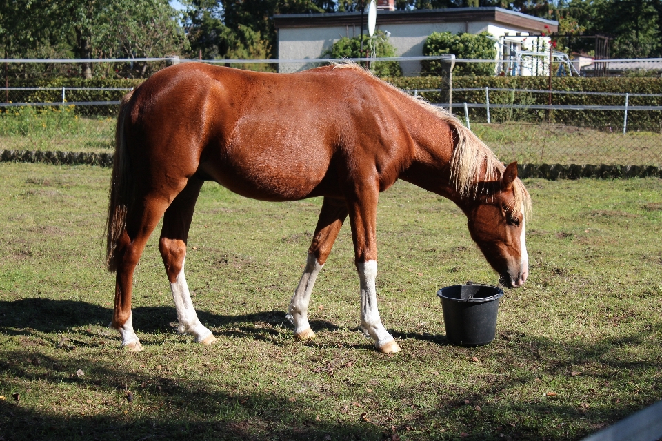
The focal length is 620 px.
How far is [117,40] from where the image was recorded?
75.3ft

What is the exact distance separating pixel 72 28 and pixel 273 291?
827 inches

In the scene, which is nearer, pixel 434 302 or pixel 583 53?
pixel 434 302

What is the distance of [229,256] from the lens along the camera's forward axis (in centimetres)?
661

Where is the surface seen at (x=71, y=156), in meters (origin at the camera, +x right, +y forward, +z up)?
(-4.97, 11.93, 1.23)

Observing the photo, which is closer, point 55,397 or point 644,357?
point 55,397

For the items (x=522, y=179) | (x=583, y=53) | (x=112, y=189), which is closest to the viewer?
(x=112, y=189)

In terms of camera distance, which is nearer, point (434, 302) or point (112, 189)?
point (112, 189)

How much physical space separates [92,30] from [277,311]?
20214mm

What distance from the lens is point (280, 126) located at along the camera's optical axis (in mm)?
4051

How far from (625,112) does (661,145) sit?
5.47 ft

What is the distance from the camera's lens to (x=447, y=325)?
439cm

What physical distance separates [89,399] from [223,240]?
4.05 metres

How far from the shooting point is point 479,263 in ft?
21.3

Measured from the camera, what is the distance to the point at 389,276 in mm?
6051

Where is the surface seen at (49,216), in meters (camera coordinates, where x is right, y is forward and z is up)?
(-3.72, 8.23, 0.06)

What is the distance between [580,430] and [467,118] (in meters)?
8.83

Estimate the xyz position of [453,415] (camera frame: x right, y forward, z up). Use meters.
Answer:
(0.65, 3.32, -1.04)

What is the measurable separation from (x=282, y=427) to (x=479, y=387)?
1259mm

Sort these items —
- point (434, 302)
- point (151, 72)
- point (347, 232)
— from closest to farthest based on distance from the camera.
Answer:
point (434, 302) → point (347, 232) → point (151, 72)

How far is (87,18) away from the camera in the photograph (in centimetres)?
2248

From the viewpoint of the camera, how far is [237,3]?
1674 inches

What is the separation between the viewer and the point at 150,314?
498 centimetres
